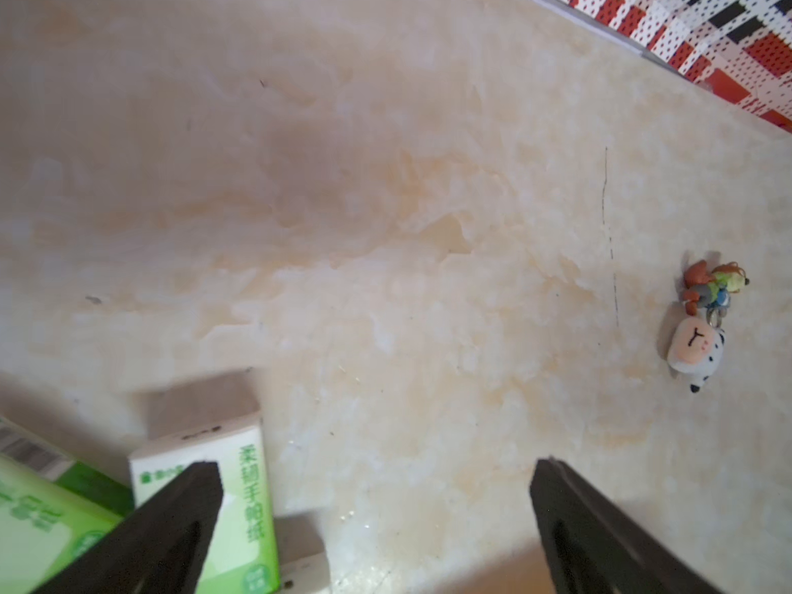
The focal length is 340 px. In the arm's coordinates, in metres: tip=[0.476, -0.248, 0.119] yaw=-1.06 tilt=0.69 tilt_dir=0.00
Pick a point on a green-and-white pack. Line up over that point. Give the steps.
Green-and-white pack: at (2, 508)
Going straight down, the gripper lands at: (304, 403)
Gap right in the picture ≈ -0.113 m
Gap up in the picture ≈ -0.022 m
Picture right, in the arm's axes = (cos(yaw), sin(yaw)) = (cos(-1.06), sin(-1.06)) = (0.489, -0.872)
Picture up, in the arm's axes = (-sin(yaw), cos(yaw)) = (0.872, 0.489)
Move = gap right * picture right + gap up * picture up = -0.113 * (0.489, -0.872) + (-0.022) * (0.872, 0.489) = (-0.074, 0.088) m
Target = tip + move = (0.476, -0.248) + (-0.074, 0.088) = (0.402, -0.160) m
Length of the move = sqrt((-0.074)^2 + 0.088^2) = 0.115 m
Lined up to begin with (within 0.02 m)? 0.115 >= 0.02, so no
